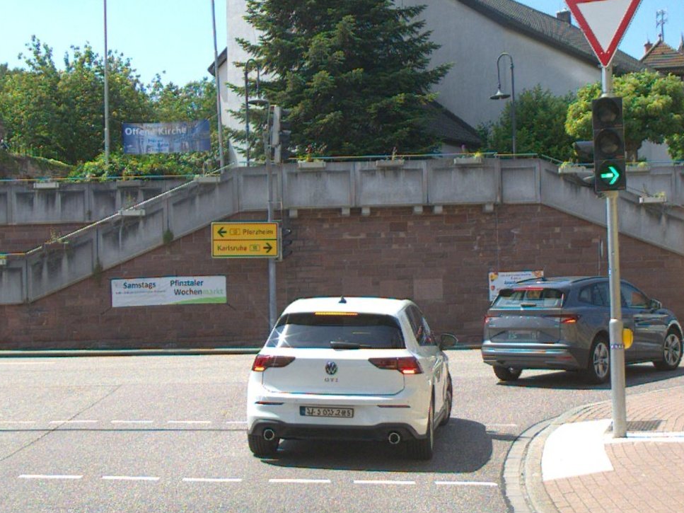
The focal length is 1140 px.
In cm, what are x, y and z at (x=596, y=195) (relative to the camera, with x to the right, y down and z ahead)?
(784, -177, 3537)

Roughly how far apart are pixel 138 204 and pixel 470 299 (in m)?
11.3

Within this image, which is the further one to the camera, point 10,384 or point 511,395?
point 10,384

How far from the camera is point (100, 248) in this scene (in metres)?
34.8

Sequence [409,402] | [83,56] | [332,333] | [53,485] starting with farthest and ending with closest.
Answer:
1. [83,56]
2. [332,333]
3. [409,402]
4. [53,485]

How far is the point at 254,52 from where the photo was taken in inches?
1727

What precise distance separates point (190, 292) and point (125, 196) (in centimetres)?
482

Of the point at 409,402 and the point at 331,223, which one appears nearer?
the point at 409,402

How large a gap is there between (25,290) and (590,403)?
23389 millimetres

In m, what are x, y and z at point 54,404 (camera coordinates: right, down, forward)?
(-3.97, 1.95, 15.69)

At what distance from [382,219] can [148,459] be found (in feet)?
82.1

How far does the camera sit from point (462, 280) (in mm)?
35307

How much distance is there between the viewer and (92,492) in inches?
345

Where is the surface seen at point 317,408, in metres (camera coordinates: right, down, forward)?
(-0.21, 1.28, 10.09)

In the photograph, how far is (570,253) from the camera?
35438mm

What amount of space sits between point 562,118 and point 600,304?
30.8 m

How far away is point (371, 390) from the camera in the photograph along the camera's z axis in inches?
396

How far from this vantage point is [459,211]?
116 feet

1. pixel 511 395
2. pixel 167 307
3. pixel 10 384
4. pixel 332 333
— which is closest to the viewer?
pixel 332 333

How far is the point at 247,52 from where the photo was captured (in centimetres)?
4399

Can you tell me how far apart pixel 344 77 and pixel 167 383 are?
2239 cm

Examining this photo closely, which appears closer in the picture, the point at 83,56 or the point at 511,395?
the point at 511,395

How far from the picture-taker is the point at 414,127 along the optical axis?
133ft
